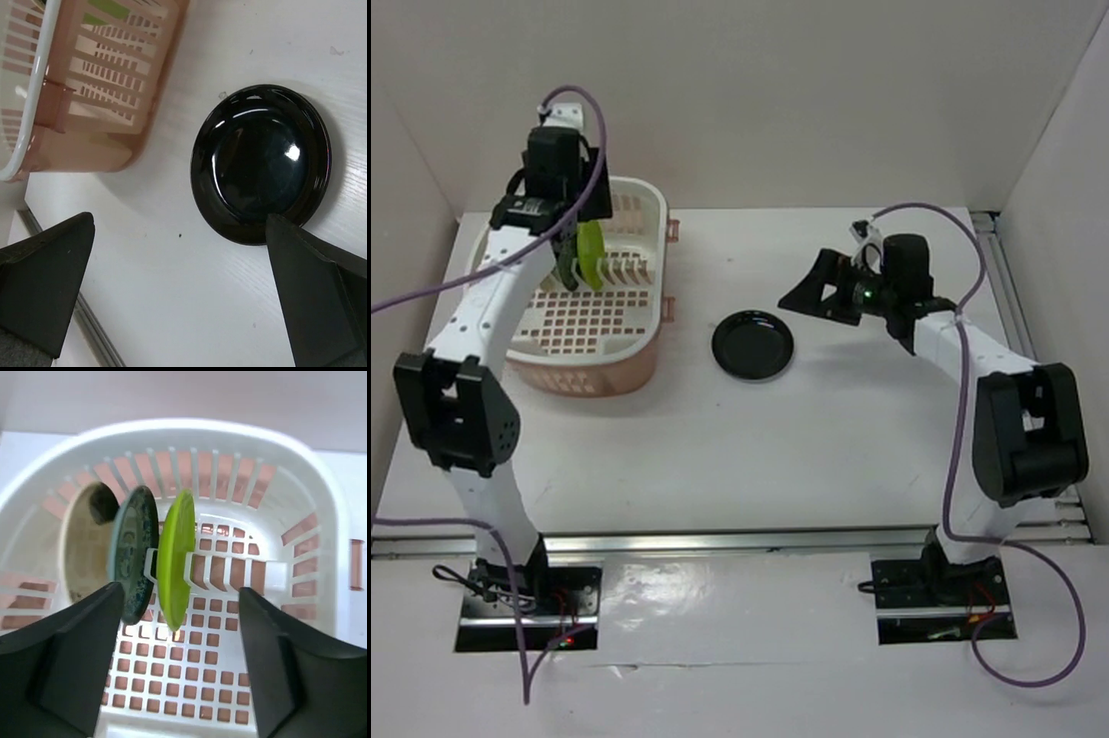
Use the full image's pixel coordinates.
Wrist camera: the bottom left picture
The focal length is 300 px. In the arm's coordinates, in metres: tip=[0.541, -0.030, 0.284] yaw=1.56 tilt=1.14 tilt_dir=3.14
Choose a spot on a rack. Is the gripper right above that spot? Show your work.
Rack: pixel (199, 431)
Going straight down, the gripper lands at: (192, 619)
Offset right in the image ~ 0.010 m
Offset up in the image ~ 0.159 m
Image right, in the arm's axes = (cos(yaw), sin(yaw)) = (cos(1.56), sin(1.56)) = (0.011, 1.000)
Image up, in the arm's axes = (-sin(yaw), cos(yaw)) = (-1.000, 0.011)
Move = offset right * image right + offset up * image up = 0.010 * (0.011, 1.000) + 0.159 * (-1.000, 0.011) = (-0.159, 0.012) m
New position = tip + move = (0.541, -0.030) + (-0.159, 0.012) = (0.382, -0.018) m
Length of the move = sqrt((-0.159)**2 + 0.012**2) = 0.159 m
Lined up (within 0.02 m)? 0.159 >= 0.02, so no
